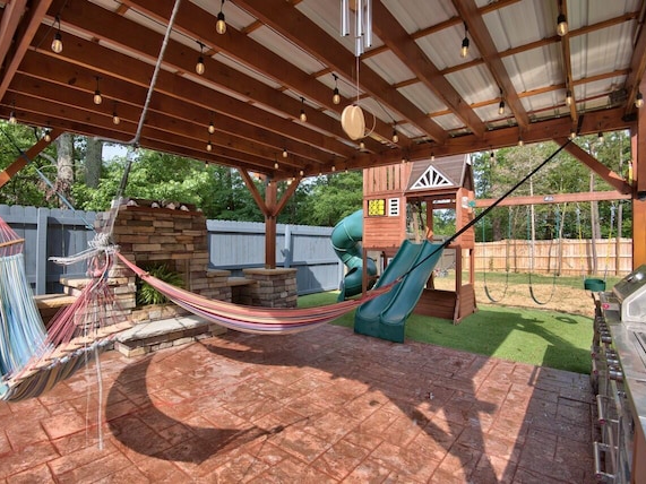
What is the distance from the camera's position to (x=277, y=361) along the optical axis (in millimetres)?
3560

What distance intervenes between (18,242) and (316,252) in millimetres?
6420

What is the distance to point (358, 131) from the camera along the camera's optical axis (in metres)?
2.21

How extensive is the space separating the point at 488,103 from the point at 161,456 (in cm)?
376

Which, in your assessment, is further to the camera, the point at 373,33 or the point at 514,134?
the point at 514,134

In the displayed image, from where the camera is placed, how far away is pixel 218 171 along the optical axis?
1478 centimetres

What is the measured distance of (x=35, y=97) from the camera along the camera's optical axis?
119 inches

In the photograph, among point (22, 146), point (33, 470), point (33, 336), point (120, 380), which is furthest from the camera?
point (22, 146)

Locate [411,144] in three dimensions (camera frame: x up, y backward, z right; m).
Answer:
(1.24, -4.41, 1.11)

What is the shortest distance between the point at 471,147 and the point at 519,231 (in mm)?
18477

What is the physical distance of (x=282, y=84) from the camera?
2631 mm

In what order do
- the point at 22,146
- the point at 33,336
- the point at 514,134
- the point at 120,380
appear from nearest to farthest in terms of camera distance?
the point at 33,336 < the point at 120,380 < the point at 514,134 < the point at 22,146

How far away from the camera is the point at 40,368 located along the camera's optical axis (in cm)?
148

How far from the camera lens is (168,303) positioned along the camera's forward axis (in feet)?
14.0

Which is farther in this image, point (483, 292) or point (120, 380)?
point (483, 292)

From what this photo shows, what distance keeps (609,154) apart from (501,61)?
17003mm

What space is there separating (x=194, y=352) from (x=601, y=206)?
20952mm

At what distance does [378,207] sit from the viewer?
21.9 ft

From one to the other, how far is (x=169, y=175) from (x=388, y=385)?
8811 mm

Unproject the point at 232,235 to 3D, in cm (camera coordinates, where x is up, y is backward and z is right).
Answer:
(12, -660, -176)

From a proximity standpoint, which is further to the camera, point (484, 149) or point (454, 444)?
point (484, 149)

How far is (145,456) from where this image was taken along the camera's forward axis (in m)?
1.95

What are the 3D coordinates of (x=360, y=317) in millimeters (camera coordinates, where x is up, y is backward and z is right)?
(-1018, -4692, 498)
